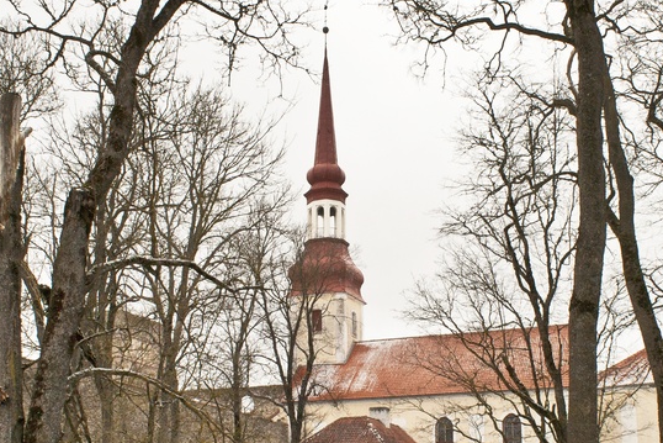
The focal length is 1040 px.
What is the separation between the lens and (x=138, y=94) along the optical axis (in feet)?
44.0

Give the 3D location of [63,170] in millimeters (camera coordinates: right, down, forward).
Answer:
(-5538, -1029, 21734)

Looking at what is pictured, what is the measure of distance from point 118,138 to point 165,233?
523 inches

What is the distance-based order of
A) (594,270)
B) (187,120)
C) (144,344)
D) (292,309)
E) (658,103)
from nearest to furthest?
(594,270) < (658,103) < (187,120) < (144,344) < (292,309)

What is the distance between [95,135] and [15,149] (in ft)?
35.8

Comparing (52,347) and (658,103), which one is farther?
(658,103)

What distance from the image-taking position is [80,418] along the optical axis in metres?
10.4

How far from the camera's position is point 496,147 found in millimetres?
18100

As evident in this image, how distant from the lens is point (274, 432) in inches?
1769

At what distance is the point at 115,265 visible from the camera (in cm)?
990

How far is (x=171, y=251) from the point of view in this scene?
23049 millimetres

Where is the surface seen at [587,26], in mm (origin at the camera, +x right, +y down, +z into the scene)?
(3029, -2297, 12402)

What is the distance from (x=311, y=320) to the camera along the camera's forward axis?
34.5 m

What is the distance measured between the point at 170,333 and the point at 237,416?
3005mm

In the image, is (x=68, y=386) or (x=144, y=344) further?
(x=144, y=344)

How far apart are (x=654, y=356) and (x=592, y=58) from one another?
5067mm

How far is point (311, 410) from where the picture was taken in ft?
186

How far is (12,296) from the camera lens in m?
9.47

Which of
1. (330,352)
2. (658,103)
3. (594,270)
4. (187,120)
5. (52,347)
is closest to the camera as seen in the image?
(52,347)

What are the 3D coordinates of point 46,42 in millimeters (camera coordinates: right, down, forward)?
(-3242, -2021, 12069)

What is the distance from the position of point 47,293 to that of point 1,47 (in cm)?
1266

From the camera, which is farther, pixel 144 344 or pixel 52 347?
pixel 144 344

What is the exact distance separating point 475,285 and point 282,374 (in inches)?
435
